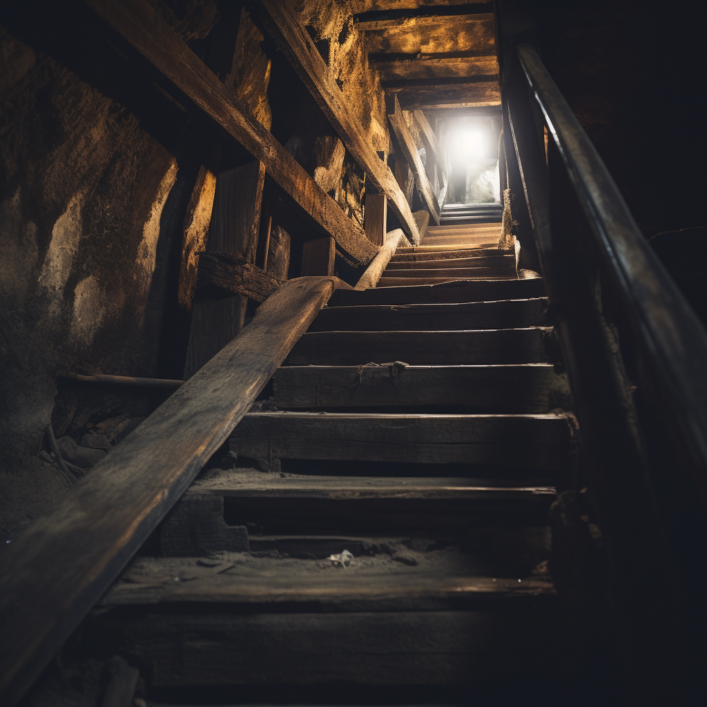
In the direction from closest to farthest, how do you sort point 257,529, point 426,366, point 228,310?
point 257,529 < point 426,366 < point 228,310

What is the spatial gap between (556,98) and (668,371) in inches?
42.2

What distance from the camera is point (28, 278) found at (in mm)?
1926

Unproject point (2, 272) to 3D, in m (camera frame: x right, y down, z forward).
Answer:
(-1.45, -0.33, 1.81)

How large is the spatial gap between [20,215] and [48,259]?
22 cm

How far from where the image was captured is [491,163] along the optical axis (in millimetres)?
23469

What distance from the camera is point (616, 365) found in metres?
0.95

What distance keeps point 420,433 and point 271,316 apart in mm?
1192

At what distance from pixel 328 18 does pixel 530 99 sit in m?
3.85

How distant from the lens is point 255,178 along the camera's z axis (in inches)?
115

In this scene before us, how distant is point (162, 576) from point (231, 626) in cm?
24

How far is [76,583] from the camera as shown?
899 mm

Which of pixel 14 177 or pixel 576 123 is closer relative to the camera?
pixel 576 123

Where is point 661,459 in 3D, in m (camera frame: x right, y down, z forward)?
(0.71, 0.24, 1.00)

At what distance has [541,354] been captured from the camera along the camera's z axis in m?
1.83

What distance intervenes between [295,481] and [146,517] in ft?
1.47

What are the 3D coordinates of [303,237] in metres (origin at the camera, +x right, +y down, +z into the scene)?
(-0.48, -1.11, 4.21)

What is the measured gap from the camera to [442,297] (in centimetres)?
264

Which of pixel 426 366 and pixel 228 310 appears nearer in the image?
pixel 426 366

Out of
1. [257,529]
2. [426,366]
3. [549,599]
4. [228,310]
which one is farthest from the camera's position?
[228,310]

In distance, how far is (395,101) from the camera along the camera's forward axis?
263 inches

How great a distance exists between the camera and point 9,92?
180cm
